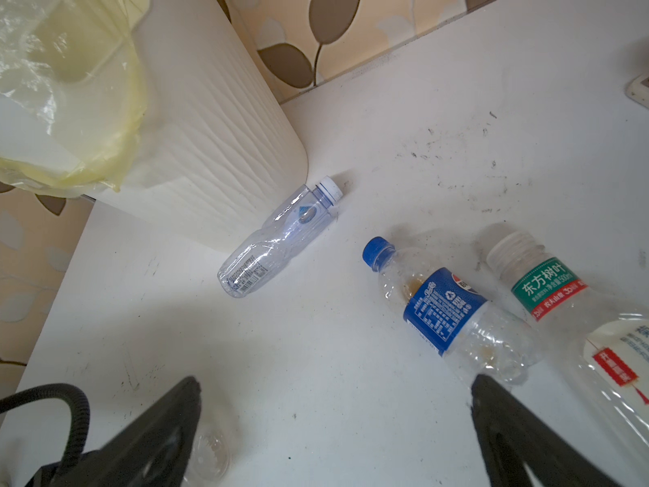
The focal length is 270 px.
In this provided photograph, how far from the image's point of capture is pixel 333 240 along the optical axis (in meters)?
0.35

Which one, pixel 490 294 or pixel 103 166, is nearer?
pixel 103 166

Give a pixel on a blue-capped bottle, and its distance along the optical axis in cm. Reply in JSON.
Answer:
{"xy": [443, 312], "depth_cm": 20.7}

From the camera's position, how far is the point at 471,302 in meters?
0.20

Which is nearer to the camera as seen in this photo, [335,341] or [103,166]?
[103,166]

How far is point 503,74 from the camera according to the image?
13.29 inches

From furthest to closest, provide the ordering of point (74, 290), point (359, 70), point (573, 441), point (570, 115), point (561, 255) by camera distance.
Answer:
point (74, 290)
point (359, 70)
point (570, 115)
point (561, 255)
point (573, 441)

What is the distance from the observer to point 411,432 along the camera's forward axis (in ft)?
0.78

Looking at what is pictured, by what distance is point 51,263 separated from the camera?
0.67 m

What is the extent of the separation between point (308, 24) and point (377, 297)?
1.360 feet

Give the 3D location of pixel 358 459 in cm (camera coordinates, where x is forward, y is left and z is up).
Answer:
(24.9, -3.1, -18.2)

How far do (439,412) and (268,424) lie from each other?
0.18m

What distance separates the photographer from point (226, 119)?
272 millimetres

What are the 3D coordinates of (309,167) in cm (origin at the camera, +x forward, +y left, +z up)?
(42.2, 2.2, 11.1)

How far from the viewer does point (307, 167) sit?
42.4cm

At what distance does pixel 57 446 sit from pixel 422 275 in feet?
1.92

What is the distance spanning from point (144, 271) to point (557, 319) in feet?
1.93

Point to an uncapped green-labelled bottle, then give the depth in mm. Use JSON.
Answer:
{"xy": [548, 291], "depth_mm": 192}

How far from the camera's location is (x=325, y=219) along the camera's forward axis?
1.142 ft
